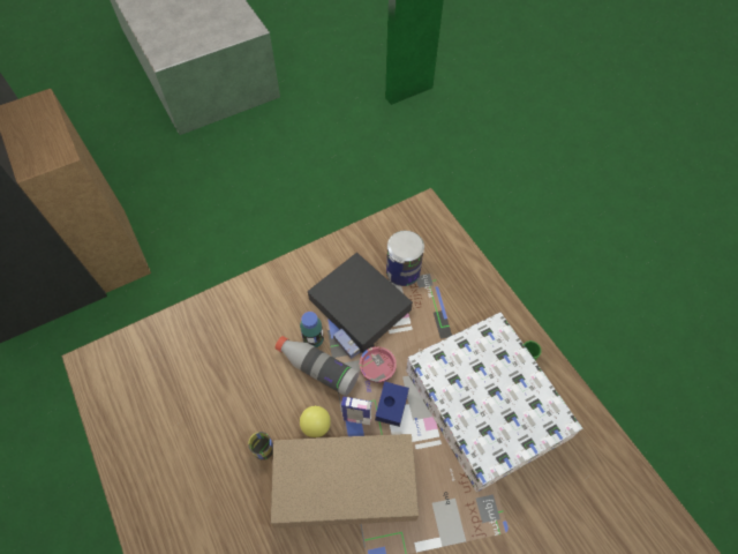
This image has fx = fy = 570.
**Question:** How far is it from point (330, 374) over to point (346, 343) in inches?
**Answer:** roughly 3.4 inches

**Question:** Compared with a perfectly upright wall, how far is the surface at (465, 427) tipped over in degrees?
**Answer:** roughly 90 degrees

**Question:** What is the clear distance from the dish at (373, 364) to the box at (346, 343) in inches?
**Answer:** roughly 0.5 inches

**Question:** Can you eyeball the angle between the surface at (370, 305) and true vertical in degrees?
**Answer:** roughly 90 degrees

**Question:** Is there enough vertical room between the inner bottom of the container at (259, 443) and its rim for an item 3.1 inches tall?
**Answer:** no

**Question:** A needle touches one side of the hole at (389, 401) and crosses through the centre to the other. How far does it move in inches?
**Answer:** roughly 0.8 inches

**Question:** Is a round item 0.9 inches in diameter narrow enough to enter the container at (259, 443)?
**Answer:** yes

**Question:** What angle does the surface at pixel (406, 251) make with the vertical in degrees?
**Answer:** roughly 90 degrees

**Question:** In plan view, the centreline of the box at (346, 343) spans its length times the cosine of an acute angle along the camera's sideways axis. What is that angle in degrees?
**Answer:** roughly 51 degrees

